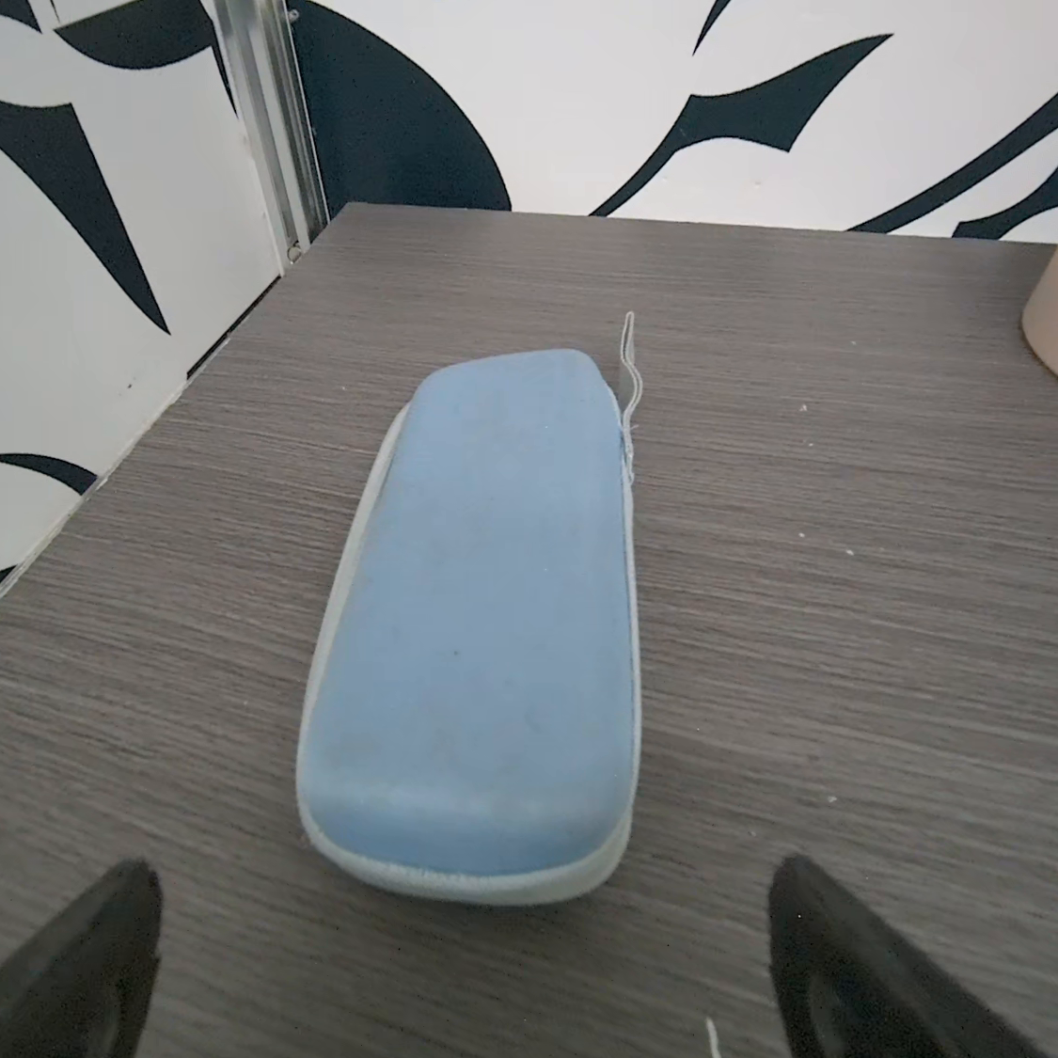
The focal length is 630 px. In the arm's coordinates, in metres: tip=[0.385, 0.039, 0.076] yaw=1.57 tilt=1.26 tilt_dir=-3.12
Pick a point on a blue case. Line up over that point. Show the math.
Blue case: at (481, 626)
Going straight down, the gripper lands at: (453, 1011)
Offset right in the image ≈ 0.010 m
Offset up in the image ≈ 0.064 m
Image right, in the arm's axes = (cos(yaw), sin(yaw)) = (cos(1.57), sin(1.57)) = (0.001, 1.000)
Image up, in the arm's axes = (-sin(yaw), cos(yaw)) = (-1.000, 0.001)
Move = offset right · image right + offset up · image up = 0.010 · (0.001, 1.000) + 0.064 · (-1.000, 0.001) = (-0.064, 0.010) m
Target = tip + move = (0.385, 0.039) + (-0.064, 0.010) = (0.321, 0.049) m
Length of the move = √((-0.064)² + 0.010²) = 0.065 m
Lined up to begin with (within 0.02 m)? 0.065 ≥ 0.02, so no
